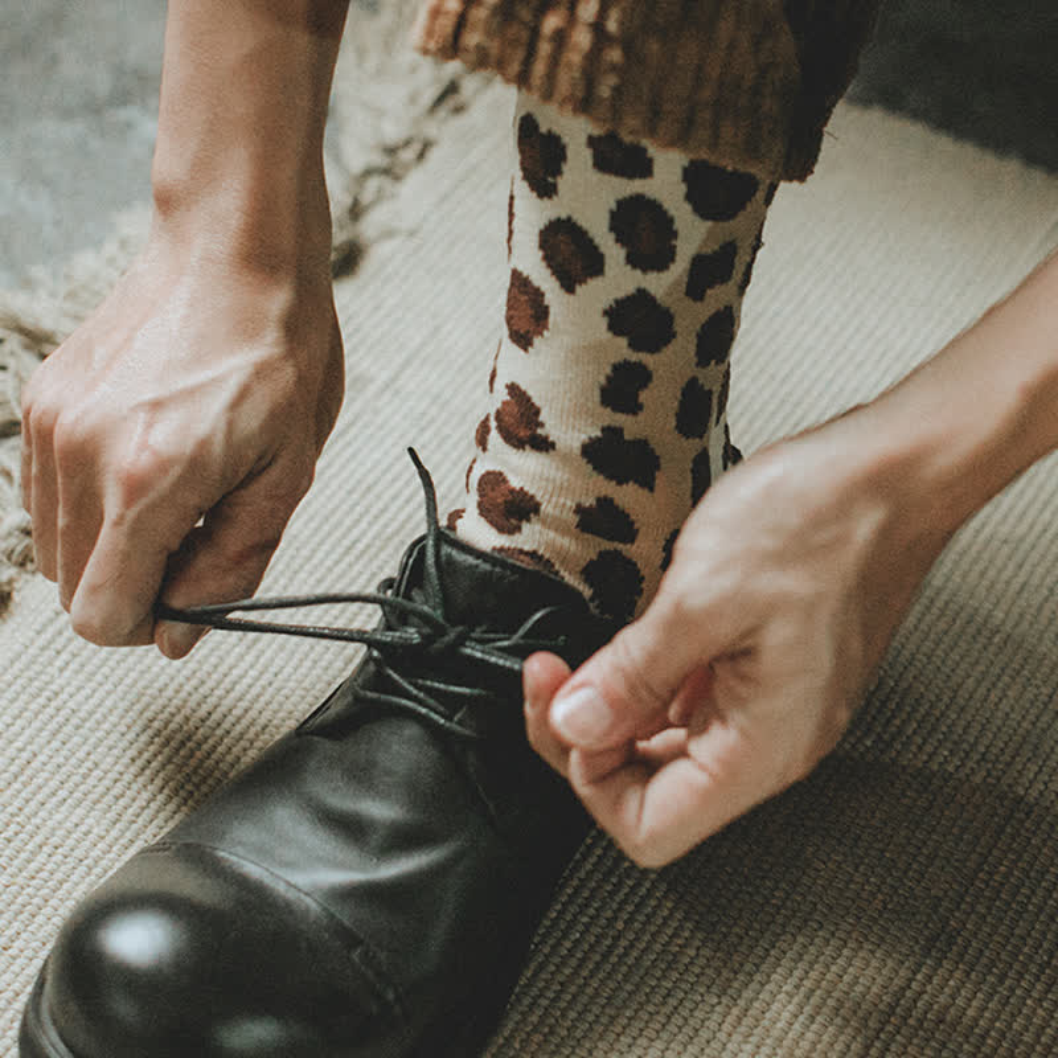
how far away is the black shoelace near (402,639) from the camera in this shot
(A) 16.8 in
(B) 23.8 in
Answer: (B)
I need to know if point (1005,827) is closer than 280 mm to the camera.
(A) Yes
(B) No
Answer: (B)
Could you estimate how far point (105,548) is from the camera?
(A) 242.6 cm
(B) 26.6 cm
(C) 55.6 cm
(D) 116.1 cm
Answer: (C)
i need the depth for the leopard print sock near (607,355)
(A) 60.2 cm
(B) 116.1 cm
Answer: (A)
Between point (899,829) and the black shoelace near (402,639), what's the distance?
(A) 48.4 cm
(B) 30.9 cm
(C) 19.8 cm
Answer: (C)
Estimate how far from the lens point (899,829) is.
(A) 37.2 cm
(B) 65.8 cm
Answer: (B)
